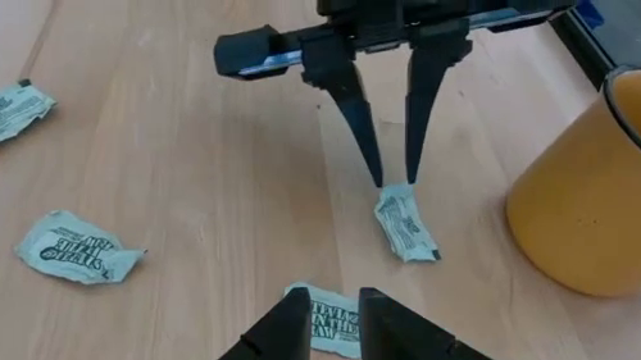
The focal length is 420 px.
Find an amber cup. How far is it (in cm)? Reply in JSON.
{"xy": [604, 197], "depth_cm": 20.8}
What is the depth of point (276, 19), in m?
0.35
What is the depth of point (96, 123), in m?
0.24
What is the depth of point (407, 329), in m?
0.08
